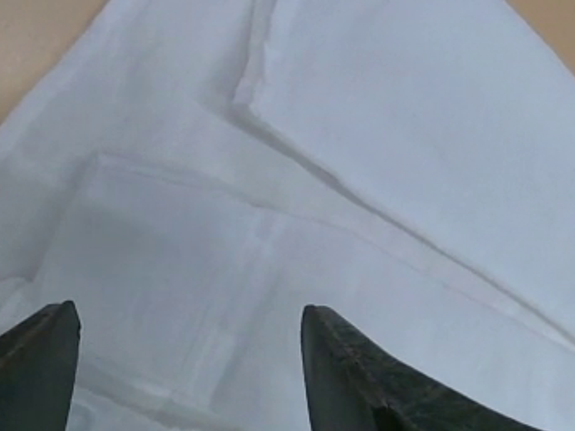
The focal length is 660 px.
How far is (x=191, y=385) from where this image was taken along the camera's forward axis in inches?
8.73

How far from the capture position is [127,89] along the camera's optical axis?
0.209 m

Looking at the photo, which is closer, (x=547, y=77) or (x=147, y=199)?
(x=147, y=199)

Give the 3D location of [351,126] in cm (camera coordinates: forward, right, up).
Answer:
(23.3, 2.2, 3.1)

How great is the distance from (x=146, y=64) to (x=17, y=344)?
0.124 m

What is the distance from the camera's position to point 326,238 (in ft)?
0.766

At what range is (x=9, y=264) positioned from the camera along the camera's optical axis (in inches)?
7.91

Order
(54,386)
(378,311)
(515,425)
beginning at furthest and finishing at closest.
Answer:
(378,311), (54,386), (515,425)

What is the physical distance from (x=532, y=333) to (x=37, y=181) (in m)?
0.192

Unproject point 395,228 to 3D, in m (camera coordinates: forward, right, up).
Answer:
(0.241, 0.038, -0.005)

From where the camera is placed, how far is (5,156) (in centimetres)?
20.0

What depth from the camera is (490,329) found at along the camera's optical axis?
0.255 meters

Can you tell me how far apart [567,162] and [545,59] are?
40 mm

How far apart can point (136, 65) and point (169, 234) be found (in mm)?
56

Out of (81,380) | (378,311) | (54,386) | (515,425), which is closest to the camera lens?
(515,425)

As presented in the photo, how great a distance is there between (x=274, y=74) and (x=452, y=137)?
0.070m

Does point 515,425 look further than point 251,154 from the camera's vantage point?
No

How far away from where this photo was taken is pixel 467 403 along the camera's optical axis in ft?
0.301

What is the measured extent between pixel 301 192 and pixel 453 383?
0.311 ft

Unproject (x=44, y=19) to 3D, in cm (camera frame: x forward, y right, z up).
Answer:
(20.0, -7.6, 6.2)

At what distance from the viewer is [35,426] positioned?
109mm

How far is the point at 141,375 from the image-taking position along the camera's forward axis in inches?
8.50
